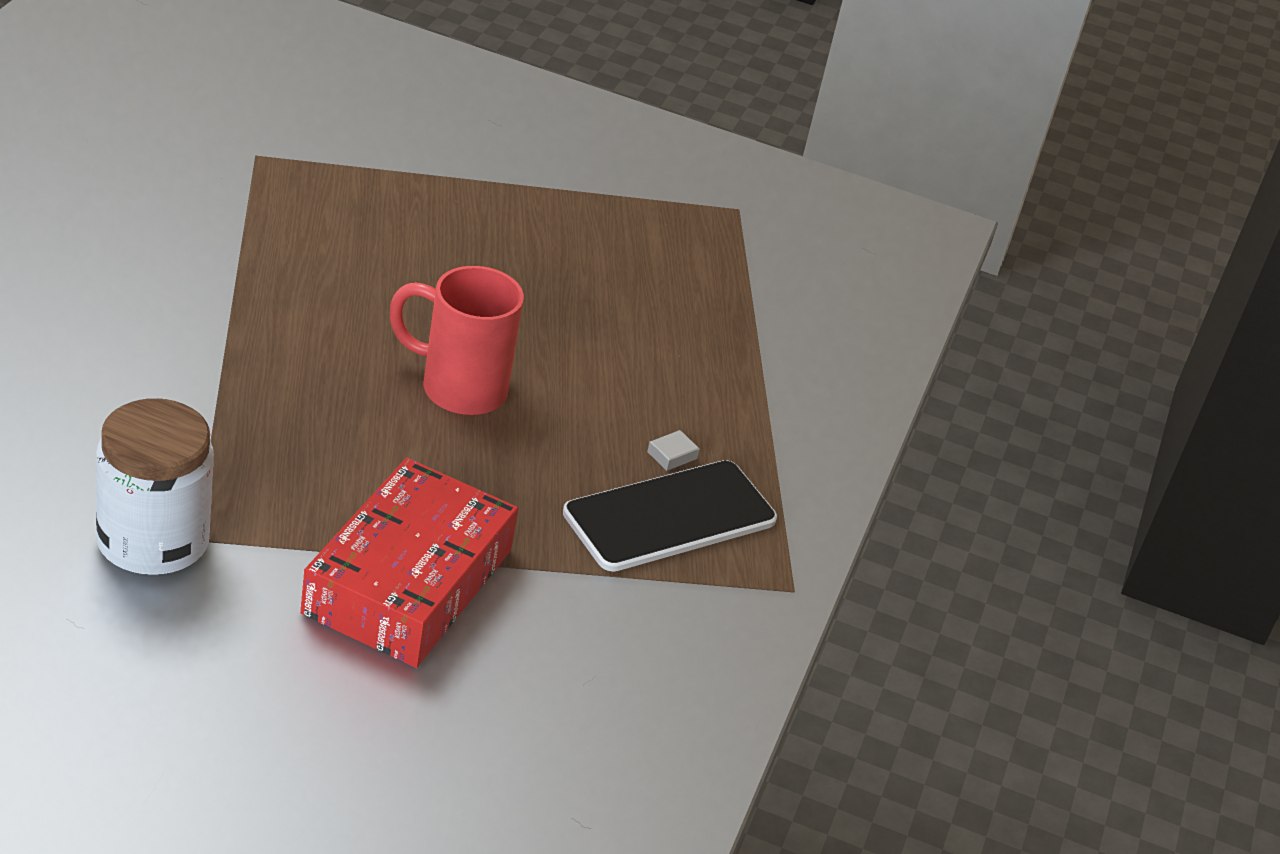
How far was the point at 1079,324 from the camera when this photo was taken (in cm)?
349.5

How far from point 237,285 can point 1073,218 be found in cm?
227.0

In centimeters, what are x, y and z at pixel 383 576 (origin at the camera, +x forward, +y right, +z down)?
(146.5, -17.4, 10.1)

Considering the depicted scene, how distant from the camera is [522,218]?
1891 millimetres

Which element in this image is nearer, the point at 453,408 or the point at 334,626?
the point at 334,626

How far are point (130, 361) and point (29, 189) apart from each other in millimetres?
239

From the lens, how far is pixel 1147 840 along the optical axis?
2.669m

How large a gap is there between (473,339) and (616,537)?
0.188 meters

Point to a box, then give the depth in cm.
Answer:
[408, 561], 148.0 cm

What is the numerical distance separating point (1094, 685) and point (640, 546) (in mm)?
1436

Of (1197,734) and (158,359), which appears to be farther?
(1197,734)

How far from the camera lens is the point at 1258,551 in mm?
2887

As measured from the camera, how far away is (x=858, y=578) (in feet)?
9.663

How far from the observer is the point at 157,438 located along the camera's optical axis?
1.445 meters

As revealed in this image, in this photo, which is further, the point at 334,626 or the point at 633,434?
the point at 633,434

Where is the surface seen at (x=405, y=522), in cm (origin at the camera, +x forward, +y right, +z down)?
(150.9, -16.4, 6.7)

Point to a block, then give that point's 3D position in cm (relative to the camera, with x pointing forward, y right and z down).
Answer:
(673, 450), at (166.6, 2.6, 1.8)

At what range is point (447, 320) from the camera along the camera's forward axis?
1628 mm

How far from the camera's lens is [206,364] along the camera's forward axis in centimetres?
167.3
